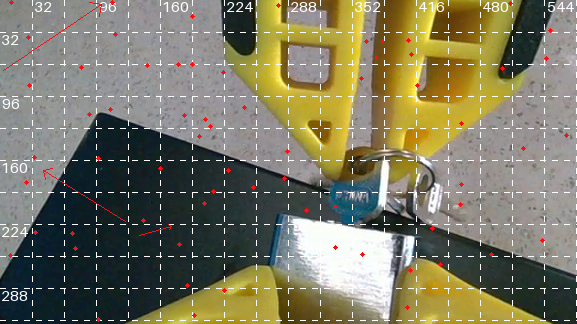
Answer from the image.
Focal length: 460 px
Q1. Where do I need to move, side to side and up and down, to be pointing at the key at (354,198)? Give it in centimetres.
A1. right 0.3 centimetres and up 1.6 centimetres

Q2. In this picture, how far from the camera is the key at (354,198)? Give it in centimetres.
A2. ~9.7 centimetres

